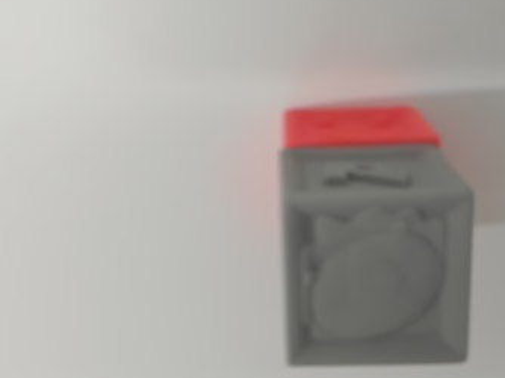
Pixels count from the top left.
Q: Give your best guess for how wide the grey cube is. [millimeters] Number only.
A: 54
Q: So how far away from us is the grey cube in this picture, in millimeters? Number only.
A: 219
